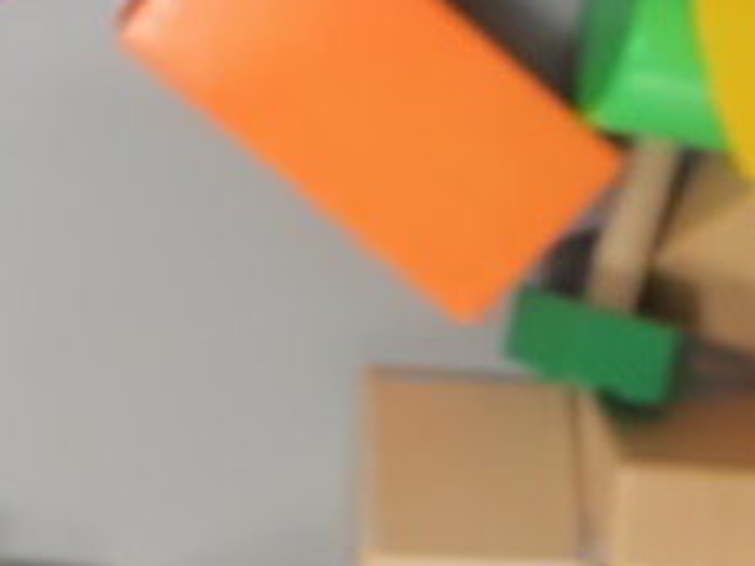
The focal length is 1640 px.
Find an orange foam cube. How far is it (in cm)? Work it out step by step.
Location: (359, 86)
Edge pixels: (297, 185), (446, 4)
Apparent span = sqrt((446 - 297)**2 + (185 - 4)**2) = 234 px
Actual span ~ 4.4 cm
Depth = focal length * actual span / apparent span = 1640 * 4.4 / 234 = 30.8 cm
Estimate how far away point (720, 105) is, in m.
0.281
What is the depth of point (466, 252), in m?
0.316
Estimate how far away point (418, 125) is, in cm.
30.8
